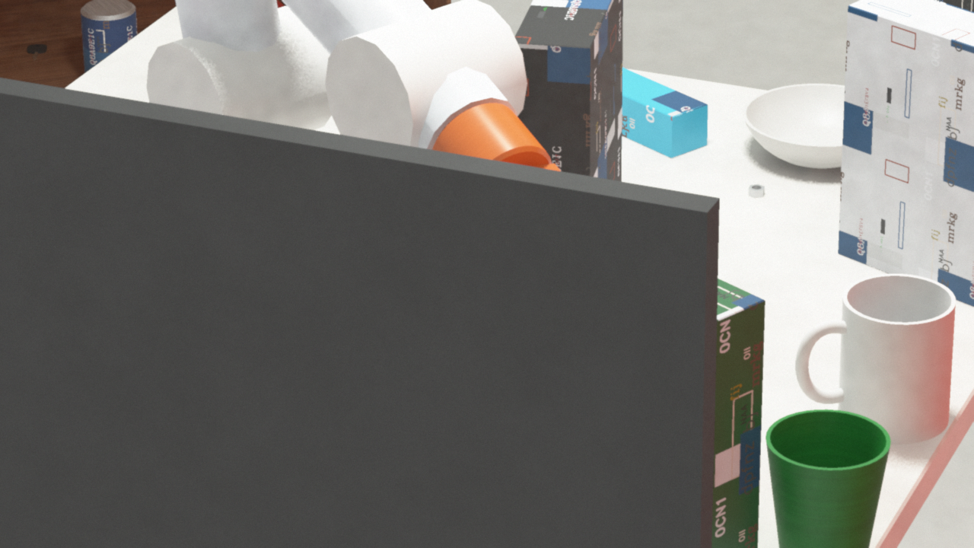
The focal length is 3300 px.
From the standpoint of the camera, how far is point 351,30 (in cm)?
250.1

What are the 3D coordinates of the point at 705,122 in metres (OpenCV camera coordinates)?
(0.192, -0.133, 2.898)

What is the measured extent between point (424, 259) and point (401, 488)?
0.501 feet

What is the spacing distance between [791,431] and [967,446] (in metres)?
1.77

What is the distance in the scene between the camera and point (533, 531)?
6.236 feet

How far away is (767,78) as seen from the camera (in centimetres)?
502.7

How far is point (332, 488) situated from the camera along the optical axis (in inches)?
76.62

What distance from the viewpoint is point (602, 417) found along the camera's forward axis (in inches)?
72.78

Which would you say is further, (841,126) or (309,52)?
(841,126)

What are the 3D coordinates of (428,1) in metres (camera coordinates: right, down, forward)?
(-0.081, -0.381, 4.603)

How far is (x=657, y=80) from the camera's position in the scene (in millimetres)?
3043

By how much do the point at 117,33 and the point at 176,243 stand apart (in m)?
2.54

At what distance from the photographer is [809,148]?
9.243ft

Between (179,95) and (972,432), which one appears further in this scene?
(972,432)

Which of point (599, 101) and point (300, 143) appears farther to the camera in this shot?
point (599, 101)

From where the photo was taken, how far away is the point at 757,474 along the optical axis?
7.323ft

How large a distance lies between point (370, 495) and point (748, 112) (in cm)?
103.4

